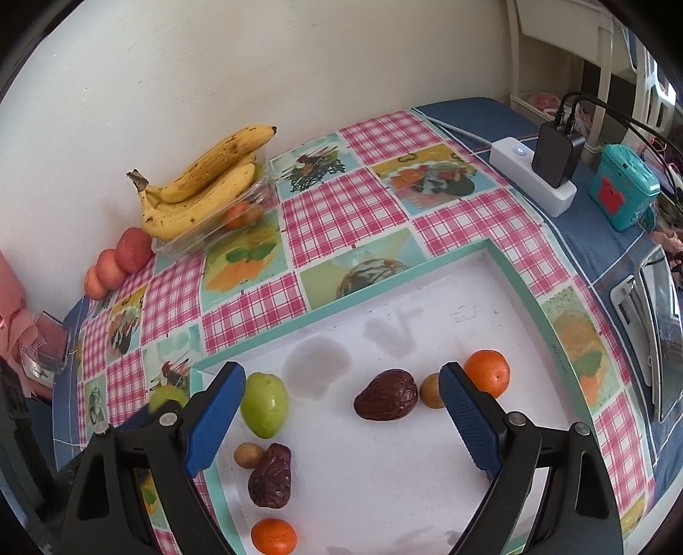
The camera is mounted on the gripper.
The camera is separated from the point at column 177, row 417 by 6.7 cm.
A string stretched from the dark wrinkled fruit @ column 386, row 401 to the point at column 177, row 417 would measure 12.5 cm.
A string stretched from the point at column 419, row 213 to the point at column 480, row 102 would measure 34.3 cm.
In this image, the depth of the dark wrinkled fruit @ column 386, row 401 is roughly 15.6 cm.
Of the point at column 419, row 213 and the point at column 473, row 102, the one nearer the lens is the point at column 419, row 213.
